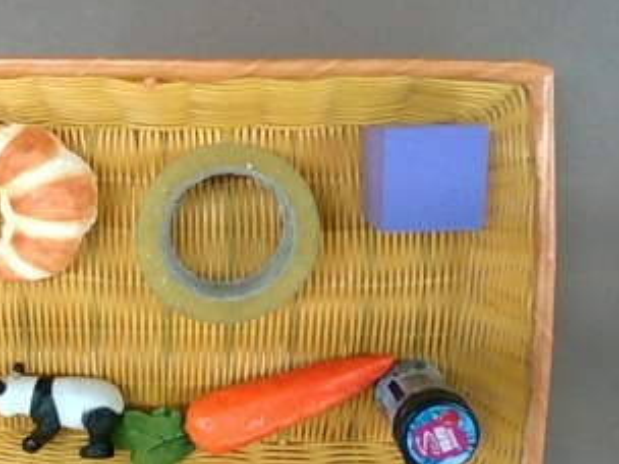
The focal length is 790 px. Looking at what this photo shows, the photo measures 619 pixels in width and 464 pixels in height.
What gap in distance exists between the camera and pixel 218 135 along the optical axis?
0.520m

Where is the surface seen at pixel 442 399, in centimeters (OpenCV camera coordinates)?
(7.6, 9.8, 47.0)

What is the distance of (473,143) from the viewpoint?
1.550ft

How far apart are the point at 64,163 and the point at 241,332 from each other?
165 millimetres

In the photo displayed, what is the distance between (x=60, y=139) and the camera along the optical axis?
507 millimetres

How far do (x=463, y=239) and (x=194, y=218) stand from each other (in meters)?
0.177

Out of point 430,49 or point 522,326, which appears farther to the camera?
point 430,49

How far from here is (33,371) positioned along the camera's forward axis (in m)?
0.518

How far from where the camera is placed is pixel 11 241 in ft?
1.545

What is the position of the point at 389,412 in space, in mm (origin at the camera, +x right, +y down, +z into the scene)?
(49, 113, 499)

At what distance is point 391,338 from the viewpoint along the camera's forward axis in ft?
1.789

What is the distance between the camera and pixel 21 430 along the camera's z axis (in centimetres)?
51.5

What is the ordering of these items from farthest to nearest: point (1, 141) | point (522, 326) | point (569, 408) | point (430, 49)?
point (569, 408), point (430, 49), point (522, 326), point (1, 141)

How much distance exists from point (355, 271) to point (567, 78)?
187 mm

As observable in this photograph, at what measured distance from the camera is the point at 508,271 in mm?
509

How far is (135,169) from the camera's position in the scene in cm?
51.5

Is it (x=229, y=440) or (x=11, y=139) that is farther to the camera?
(x=229, y=440)

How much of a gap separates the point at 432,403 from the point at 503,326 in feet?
0.258

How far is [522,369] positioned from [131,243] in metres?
0.260

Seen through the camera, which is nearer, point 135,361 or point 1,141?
point 1,141

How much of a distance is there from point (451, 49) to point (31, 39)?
273 millimetres

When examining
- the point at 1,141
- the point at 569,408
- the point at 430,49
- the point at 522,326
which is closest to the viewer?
the point at 1,141

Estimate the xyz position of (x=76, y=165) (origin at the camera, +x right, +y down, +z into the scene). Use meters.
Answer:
(-0.143, -0.041, 0.472)
